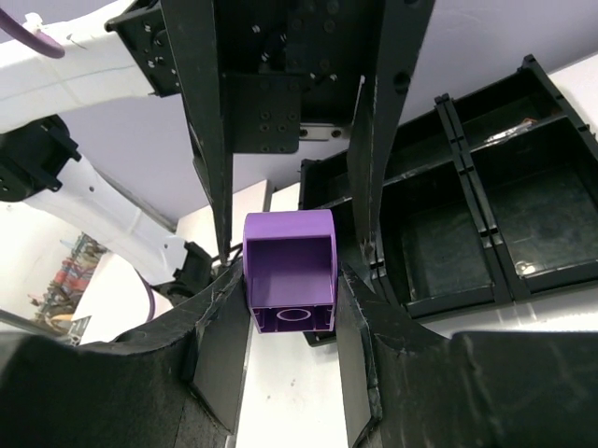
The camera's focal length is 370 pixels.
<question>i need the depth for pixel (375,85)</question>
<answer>15.7 cm</answer>
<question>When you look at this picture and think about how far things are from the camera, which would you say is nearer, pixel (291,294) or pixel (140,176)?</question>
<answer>pixel (291,294)</answer>
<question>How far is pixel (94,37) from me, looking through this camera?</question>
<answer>24.8 cm</answer>
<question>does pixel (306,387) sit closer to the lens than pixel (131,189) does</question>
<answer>yes</answer>
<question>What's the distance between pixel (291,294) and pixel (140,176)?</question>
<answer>78.0 cm</answer>
